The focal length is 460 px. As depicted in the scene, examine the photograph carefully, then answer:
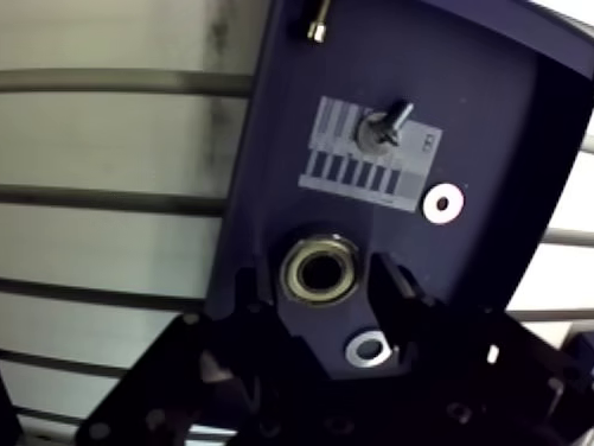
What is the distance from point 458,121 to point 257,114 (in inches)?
3.20

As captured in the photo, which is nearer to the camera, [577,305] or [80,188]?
[80,188]

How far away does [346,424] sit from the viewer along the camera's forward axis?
8.2cm

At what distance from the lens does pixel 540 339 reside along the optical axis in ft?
0.393

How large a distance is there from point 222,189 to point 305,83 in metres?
0.053

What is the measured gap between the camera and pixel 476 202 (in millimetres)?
185

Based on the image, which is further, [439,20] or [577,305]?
[577,305]

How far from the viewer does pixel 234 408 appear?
0.207 m

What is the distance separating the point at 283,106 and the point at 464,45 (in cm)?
7.4

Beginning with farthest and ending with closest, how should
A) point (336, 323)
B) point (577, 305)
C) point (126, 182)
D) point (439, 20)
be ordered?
point (577, 305) > point (336, 323) > point (126, 182) > point (439, 20)

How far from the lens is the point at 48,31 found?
0.464 ft

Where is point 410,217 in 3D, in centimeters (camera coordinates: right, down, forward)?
(4.7, -0.2, 18.5)

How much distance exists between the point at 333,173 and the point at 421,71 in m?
0.052

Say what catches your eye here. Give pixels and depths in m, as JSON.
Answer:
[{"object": "washer", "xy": [441, 204], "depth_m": 0.184}, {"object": "grey-striped white label", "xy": [336, 154], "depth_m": 0.169}, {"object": "bearing", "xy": [324, 269], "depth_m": 0.184}]

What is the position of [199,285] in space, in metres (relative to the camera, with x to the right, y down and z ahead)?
(-0.043, 0.028, 0.197)

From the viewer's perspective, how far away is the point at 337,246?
176 millimetres

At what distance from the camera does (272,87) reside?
0.152 metres

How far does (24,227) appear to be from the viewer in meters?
0.176
